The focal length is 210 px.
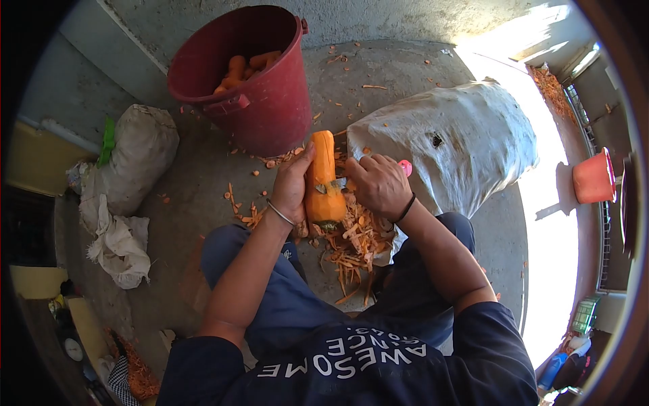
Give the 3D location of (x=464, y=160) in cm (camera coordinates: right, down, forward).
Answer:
(48.9, -15.5, 57.7)

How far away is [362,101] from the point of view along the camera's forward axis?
88.1 cm

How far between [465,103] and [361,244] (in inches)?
26.74

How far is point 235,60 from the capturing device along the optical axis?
1.958 feet

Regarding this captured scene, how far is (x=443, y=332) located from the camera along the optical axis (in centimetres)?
33.7

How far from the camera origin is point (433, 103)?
60.1cm

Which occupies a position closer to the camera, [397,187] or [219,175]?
[397,187]

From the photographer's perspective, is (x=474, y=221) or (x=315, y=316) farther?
(x=474, y=221)

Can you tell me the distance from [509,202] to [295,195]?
1.143m

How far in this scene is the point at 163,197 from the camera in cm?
86.6

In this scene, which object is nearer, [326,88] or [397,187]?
[397,187]

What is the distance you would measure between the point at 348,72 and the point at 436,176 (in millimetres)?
715

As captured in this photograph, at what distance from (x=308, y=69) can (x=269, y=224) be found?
0.993 metres

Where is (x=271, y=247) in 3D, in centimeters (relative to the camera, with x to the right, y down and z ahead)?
(-7.9, 6.6, 31.9)

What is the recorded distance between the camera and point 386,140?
0.688m

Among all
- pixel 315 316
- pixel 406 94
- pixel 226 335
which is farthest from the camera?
pixel 406 94

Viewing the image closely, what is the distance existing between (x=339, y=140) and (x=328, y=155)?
0.597 metres

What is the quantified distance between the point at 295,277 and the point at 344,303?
0.453 m

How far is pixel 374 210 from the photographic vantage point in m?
0.339

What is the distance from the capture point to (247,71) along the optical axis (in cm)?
65.9

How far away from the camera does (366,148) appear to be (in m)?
0.758

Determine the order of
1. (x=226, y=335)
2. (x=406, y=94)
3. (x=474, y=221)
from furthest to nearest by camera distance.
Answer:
1. (x=406, y=94)
2. (x=474, y=221)
3. (x=226, y=335)

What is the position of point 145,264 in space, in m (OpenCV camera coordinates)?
(-0.824, 0.274, 0.683)
